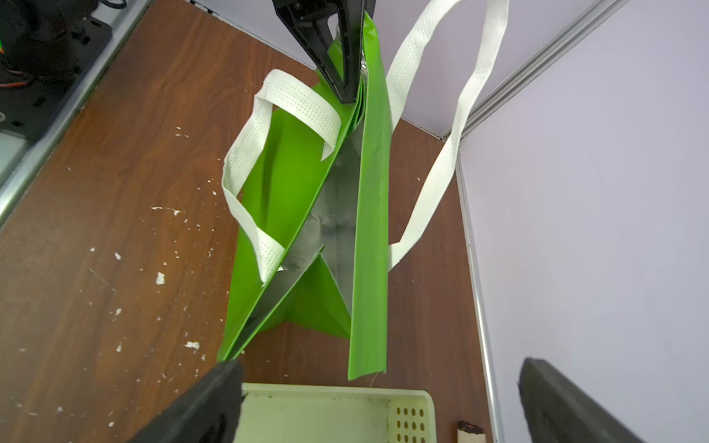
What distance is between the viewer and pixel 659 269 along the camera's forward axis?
40.1cm

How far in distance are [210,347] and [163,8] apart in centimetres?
55.3

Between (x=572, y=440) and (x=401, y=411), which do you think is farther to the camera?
(x=401, y=411)

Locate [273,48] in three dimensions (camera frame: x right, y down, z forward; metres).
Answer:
(-0.178, -0.356, 0.651)

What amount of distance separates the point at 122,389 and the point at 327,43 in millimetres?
380

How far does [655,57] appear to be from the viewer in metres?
0.460

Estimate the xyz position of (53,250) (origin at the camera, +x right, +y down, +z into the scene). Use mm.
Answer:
(-328, 28, 344)

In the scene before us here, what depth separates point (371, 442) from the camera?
43.5cm

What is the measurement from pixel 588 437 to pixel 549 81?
74.7cm

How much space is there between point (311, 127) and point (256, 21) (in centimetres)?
54.5

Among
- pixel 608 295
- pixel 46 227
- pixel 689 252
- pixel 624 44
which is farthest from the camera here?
pixel 624 44

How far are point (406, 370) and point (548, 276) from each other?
0.299 metres

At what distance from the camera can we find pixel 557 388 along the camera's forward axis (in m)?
0.077

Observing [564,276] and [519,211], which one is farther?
[519,211]

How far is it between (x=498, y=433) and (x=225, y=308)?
52.0cm

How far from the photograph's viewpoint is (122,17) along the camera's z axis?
0.486 m

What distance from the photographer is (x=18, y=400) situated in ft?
0.966

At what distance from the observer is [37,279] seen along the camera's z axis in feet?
1.081

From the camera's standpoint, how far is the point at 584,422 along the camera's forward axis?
0.220 feet

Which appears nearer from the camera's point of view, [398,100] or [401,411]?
[398,100]

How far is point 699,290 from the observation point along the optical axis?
1.193ft

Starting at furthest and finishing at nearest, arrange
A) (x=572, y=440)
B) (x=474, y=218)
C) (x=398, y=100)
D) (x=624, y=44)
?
(x=474, y=218)
(x=624, y=44)
(x=398, y=100)
(x=572, y=440)

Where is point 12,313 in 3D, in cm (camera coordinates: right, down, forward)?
(-33.3, 8.2, 31.2)
